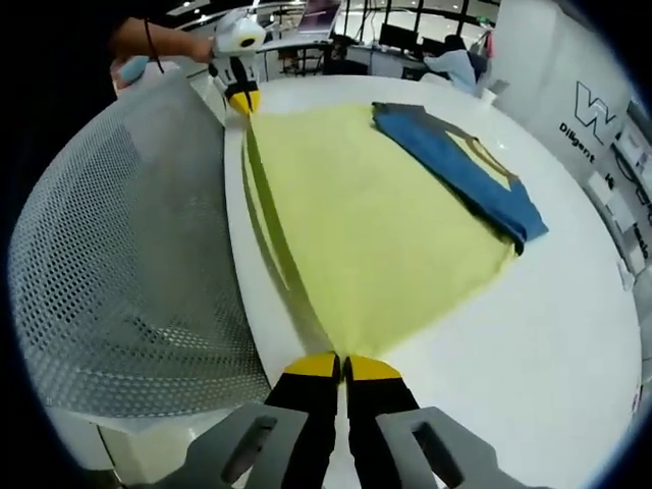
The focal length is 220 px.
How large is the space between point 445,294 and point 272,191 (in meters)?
0.191

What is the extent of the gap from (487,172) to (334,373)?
1.166 ft

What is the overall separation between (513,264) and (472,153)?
0.224 metres

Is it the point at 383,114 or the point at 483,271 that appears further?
the point at 383,114

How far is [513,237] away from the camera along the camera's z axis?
0.186 meters

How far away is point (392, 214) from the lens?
20.2cm

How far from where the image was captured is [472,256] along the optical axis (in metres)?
0.184

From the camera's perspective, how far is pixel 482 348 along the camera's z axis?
0.139 metres

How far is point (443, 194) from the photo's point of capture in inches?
8.91

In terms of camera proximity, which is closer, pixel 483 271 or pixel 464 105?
pixel 483 271

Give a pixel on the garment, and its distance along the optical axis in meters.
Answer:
(458, 168), 0.256 meters

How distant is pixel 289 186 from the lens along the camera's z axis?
8.34 inches

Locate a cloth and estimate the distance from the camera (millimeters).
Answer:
(367, 220), 195 millimeters

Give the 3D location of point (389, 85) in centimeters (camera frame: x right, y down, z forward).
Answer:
(15.7, -52.1, 49.9)

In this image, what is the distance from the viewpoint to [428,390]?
12.3 centimetres

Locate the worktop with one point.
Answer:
(540, 326)

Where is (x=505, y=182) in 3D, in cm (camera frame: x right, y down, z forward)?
(27.9, -11.9, 26.5)

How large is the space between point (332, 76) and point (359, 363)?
0.732m

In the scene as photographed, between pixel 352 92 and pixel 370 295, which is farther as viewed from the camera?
pixel 352 92

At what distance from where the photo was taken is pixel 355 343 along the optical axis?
14.0 cm
